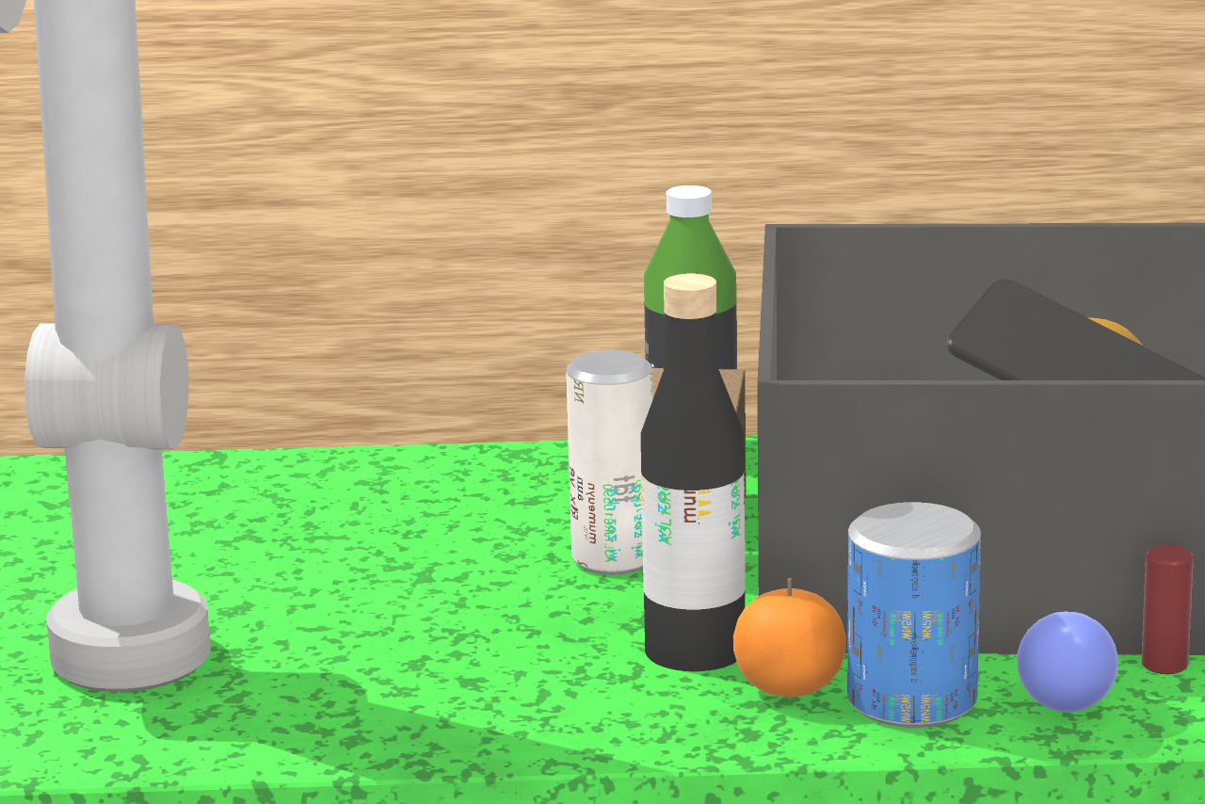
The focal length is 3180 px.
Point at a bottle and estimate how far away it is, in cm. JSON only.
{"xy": [692, 492], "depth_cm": 182.2}
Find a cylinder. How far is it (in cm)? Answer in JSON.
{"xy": [1166, 609], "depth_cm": 182.8}
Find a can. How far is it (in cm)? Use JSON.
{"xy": [606, 458], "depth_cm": 196.2}
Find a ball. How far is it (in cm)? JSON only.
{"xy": [1068, 662], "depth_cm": 177.0}
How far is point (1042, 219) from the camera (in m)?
2.48
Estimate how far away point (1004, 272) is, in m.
2.10
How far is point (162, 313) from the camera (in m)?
2.49
